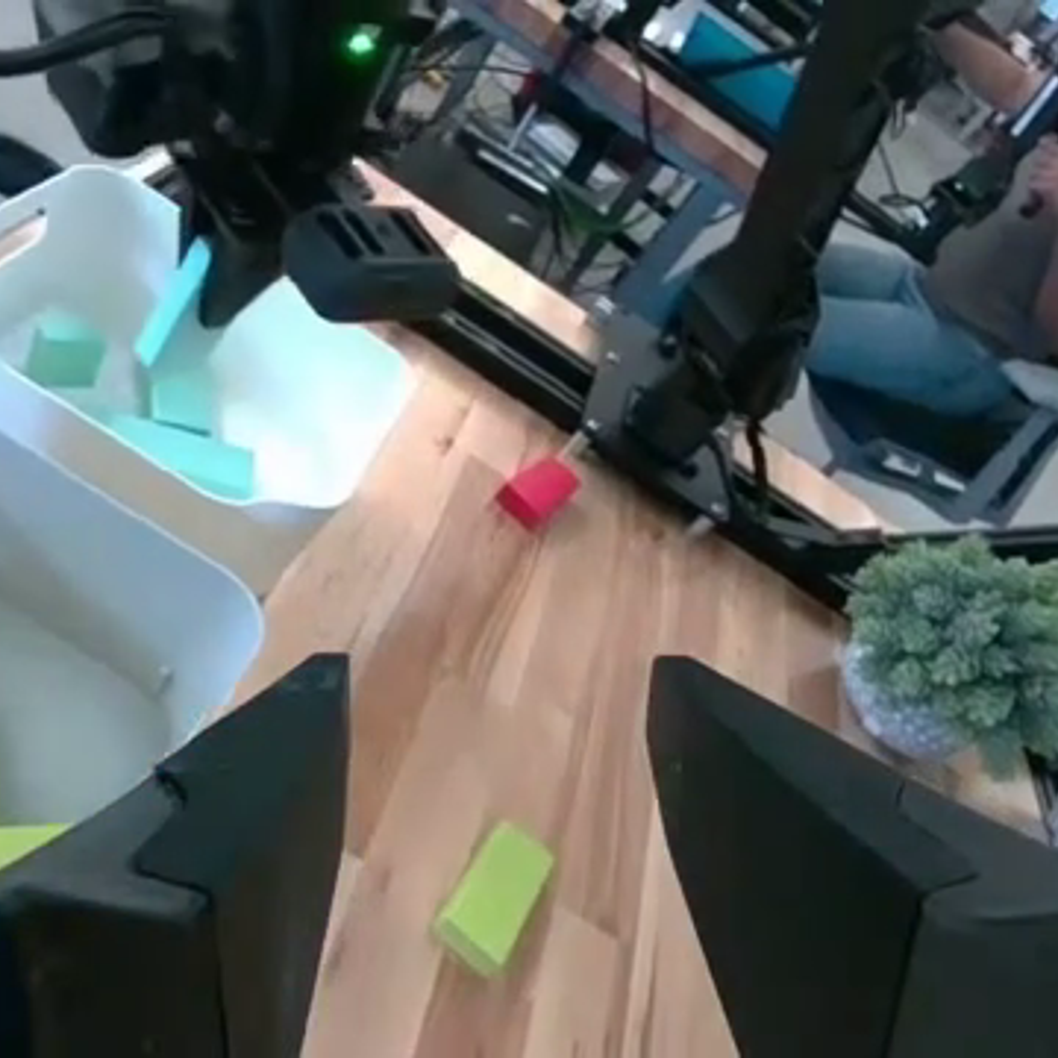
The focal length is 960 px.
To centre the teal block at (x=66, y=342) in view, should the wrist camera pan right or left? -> left
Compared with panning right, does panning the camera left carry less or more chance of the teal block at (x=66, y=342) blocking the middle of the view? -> more
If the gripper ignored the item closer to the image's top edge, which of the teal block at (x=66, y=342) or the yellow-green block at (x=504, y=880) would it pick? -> the yellow-green block
